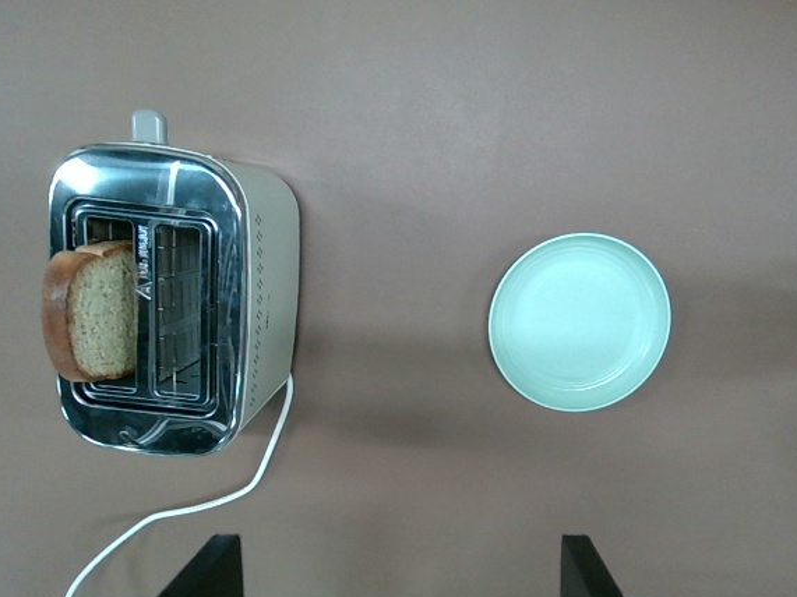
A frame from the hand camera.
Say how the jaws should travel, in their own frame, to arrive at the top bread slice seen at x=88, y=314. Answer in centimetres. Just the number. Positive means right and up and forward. -24.9, +6.1, +23.9
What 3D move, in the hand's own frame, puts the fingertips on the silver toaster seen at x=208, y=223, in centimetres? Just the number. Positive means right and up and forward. -16.5, +12.9, +25.7
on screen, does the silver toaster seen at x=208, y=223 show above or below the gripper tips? above
